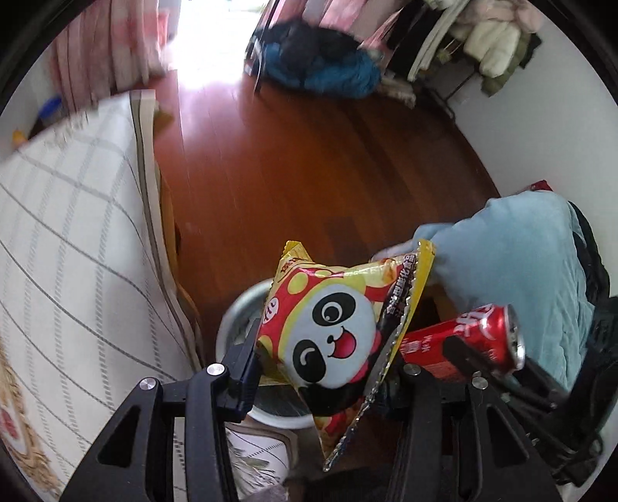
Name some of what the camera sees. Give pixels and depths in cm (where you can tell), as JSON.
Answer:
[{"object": "can", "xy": [471, 340]}, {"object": "white trash bin", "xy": [232, 328], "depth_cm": 35.5}, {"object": "red-brown wooden floor", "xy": [290, 174], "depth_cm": 76.8}, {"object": "white checked cover", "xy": [70, 251]}, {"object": "clothes rack", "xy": [491, 43]}]

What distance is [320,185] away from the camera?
2.599ft

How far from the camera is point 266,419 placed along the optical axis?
30.7 centimetres

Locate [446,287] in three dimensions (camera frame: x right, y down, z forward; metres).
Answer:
(0.204, 0.038, 0.316)

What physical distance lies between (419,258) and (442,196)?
1164mm

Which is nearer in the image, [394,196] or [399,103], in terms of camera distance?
[394,196]

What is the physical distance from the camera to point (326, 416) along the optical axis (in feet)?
0.246

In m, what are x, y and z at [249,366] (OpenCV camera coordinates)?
(-0.023, 0.040, 0.083)

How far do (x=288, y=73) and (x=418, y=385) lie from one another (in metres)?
1.080

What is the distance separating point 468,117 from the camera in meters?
1.222

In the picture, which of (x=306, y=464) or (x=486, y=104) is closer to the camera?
(x=306, y=464)

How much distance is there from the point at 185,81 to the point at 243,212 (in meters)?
0.768

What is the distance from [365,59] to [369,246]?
0.880 meters

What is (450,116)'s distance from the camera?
1305 millimetres

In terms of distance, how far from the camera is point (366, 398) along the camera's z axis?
0.071m

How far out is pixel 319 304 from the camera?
0.089 m

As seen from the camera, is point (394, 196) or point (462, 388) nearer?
point (462, 388)

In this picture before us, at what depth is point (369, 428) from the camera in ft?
2.055
